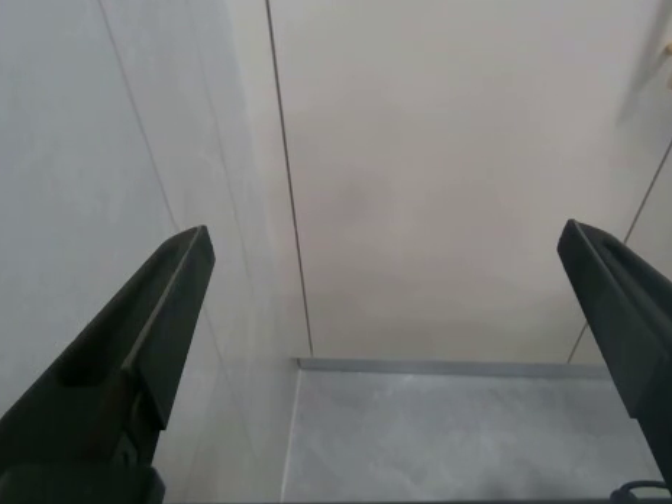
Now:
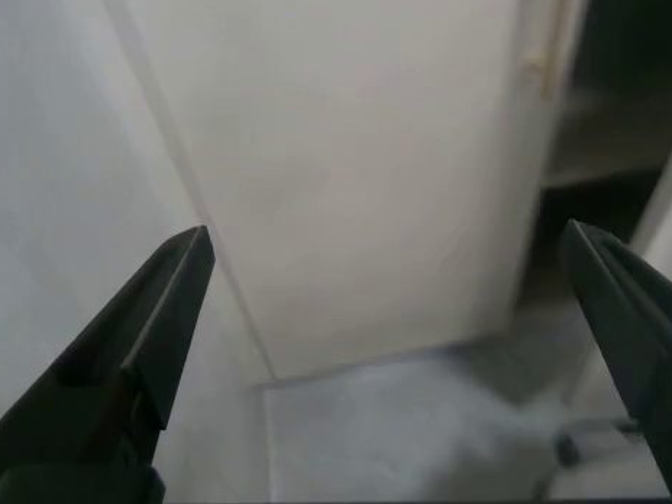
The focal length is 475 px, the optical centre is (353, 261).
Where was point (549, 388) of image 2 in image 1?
[604, 438]
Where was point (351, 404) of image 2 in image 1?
[385, 405]
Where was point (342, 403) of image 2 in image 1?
[376, 401]
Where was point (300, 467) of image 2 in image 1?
[320, 456]
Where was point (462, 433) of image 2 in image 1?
[499, 463]
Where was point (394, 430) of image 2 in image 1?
[425, 442]
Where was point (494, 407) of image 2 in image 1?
[539, 444]
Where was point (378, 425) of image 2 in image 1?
[410, 432]
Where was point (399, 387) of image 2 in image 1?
[438, 399]
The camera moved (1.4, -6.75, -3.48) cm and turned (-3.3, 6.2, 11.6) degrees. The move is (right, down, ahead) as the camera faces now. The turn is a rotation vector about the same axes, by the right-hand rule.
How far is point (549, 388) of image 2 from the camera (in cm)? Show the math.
Same point in image 1: (604, 438)
Lens distortion: small
Corrected for the turn = (604, 438) rotated by (3.3, -6.2, -11.6) degrees = (564, 354)
Disparity in y = 354 - 388 = -34 px
Pixels from centre = 354 - 261 = 93 px
Depth = (focal length * move down - pixels from centre * move ahead) / disparity = (475 * (-6.75) - 93 * (-3.48)) / (-34) = (-3206.25 - (-323.64)) / (-34) = -2882.61 / (-34) = 84.8 cm
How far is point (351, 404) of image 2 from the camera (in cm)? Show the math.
Same point in image 1: (385, 405)
Lens distortion: small
Corrected for the turn = (385, 405) rotated by (3.3, -6.2, -11.6) degrees = (359, 371)
Disparity in y = 371 - 404 = -33 px
Pixels from centre = 371 - 261 = 110 px
Depth = (focal length * move down - pixels from centre * move ahead) / disparity = (475 * (-6.75) - 110 * (-3.48)) / (-33) = (-3206.25 - (-382.8)) / (-33) = -2823.45 / (-33) = 85.6 cm
